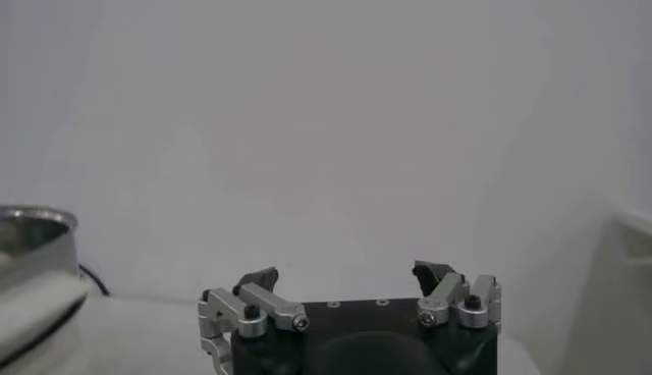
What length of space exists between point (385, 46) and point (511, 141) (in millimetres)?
224

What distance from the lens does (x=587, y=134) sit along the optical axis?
459mm

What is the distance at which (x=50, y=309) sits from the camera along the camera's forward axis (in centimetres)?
24.9

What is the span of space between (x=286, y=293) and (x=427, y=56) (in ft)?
1.425

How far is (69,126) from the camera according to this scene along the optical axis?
0.563m

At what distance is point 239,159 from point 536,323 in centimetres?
53.9

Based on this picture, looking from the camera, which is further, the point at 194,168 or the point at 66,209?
the point at 66,209

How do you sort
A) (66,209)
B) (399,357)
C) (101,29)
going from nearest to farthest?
(399,357)
(101,29)
(66,209)

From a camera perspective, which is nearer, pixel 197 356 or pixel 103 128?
pixel 197 356

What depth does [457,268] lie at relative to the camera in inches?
20.75

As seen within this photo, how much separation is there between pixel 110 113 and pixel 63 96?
88 millimetres

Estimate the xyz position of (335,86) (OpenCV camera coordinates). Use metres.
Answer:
(0.010, -0.157, 0.490)

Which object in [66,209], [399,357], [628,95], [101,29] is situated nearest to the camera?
[399,357]

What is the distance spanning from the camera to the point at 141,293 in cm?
62.0

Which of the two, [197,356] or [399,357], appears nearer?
[399,357]

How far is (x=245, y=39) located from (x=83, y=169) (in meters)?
0.366

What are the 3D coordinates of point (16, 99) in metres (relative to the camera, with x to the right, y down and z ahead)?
(-0.531, -0.161, 0.567)

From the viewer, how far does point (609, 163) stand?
1.522 feet

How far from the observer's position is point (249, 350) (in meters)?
0.135

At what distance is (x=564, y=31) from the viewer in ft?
1.432

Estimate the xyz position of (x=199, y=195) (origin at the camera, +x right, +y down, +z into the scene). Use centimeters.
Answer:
(-21.6, 0.2, 55.8)

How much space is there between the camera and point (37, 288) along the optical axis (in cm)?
25.5

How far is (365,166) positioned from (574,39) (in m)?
0.321
